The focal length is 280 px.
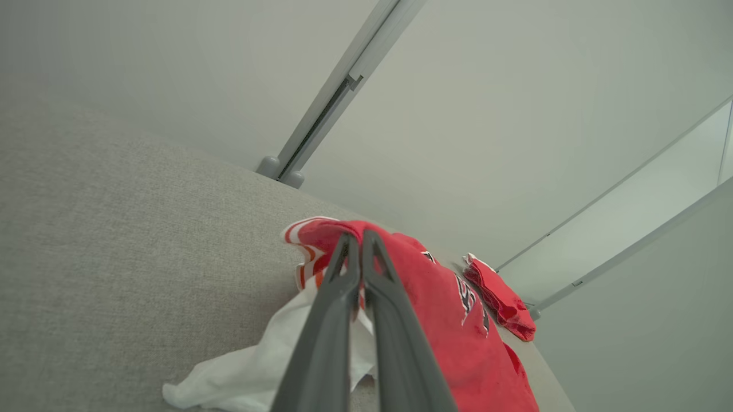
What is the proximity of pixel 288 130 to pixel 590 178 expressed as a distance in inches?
42.90

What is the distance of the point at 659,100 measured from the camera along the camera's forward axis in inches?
31.71

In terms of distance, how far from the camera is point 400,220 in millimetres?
928

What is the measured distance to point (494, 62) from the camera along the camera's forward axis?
62.8 cm

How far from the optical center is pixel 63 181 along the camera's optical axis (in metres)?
0.180

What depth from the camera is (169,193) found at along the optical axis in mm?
234

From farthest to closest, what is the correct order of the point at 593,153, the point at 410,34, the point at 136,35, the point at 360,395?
1. the point at 593,153
2. the point at 410,34
3. the point at 136,35
4. the point at 360,395

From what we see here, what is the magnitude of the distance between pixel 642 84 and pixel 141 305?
1.194m

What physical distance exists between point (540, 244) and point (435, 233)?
1.630 feet

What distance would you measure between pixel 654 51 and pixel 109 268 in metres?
1.180

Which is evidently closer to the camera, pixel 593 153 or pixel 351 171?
pixel 351 171

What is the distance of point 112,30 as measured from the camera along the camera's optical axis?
42.6 centimetres

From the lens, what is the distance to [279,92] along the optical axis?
573mm

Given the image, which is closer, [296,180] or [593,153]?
[296,180]

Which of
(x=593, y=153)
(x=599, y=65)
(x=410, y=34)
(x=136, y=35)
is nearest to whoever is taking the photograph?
(x=136, y=35)

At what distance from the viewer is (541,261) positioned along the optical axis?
1134 mm

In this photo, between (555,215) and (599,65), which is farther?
(555,215)

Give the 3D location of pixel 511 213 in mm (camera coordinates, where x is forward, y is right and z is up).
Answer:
(1056, 549, 23)

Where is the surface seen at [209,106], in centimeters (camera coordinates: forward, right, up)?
(55.3, -31.3, 22.5)

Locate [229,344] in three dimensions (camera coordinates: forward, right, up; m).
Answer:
(0.182, -0.090, -0.082)

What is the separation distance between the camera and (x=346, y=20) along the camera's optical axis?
0.514m

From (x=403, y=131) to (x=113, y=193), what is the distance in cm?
60.5

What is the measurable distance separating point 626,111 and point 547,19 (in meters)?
0.476
